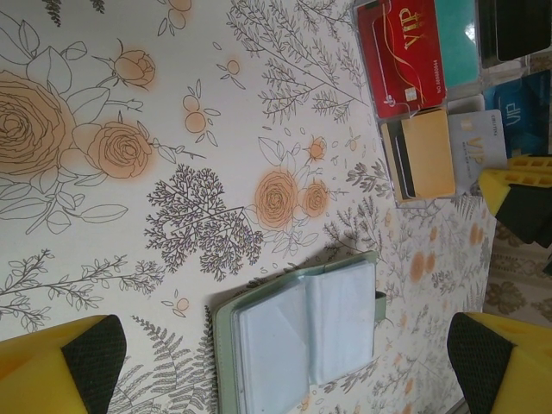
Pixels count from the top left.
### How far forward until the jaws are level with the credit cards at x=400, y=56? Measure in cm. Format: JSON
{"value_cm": 23.1}

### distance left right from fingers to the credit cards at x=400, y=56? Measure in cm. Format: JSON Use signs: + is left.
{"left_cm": -9.7}

